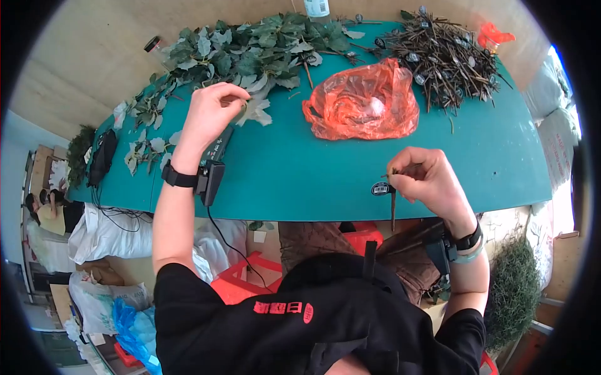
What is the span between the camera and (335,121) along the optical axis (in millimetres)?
336

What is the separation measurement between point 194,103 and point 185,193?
133 mm

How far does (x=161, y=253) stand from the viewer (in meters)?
0.251

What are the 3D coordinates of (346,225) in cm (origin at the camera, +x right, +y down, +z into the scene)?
(24.6, 17.3, 84.9)

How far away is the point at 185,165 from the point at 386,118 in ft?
1.158

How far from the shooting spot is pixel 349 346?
0.482ft

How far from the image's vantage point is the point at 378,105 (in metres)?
0.319

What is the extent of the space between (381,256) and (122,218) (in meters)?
1.494

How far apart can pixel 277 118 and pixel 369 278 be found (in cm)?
37.9

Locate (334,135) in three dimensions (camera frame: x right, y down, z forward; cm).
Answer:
(7.3, -9.2, 32.2)

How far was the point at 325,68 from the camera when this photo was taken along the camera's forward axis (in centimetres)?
37.8

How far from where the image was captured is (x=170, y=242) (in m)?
0.248

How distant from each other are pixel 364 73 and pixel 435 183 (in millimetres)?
263

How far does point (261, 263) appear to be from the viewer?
3.462 feet

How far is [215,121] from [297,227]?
0.387m

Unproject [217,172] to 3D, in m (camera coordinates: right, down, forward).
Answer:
(-0.113, -0.023, 0.276)

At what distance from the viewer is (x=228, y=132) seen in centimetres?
38.9

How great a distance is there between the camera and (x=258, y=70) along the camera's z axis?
1.142 ft
